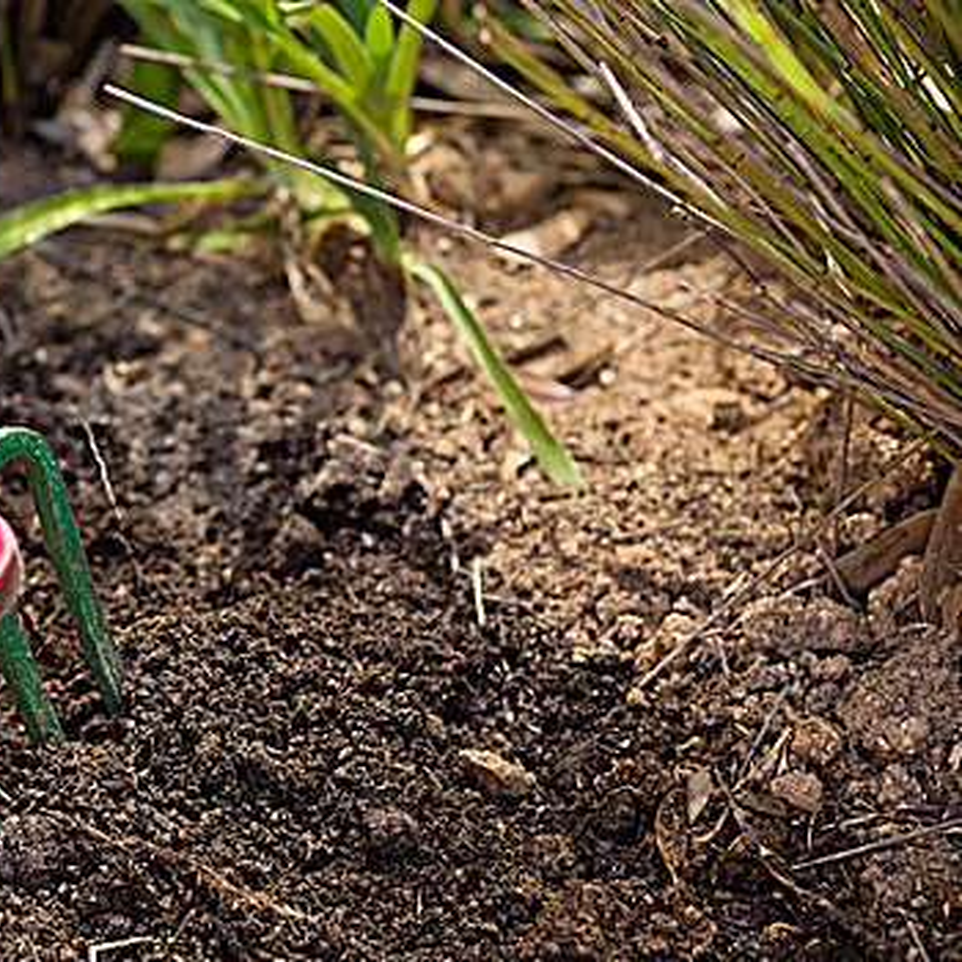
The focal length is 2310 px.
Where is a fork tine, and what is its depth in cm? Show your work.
Position in the image: (53, 542)
Edges: (1, 430), (119, 710)
Apparent size = sqrt((119 - 1)^2 + (710 - 430)^2) = 304 px
True size: about 15.0 cm
Depth = focal length * true size / apparent size = 2310 * 15.0 / 304 = 114.0 cm
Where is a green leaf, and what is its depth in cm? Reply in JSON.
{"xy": [56, 221], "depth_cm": 140.3}
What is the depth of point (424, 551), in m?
1.253
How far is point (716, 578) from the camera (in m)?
1.207
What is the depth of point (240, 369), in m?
1.394
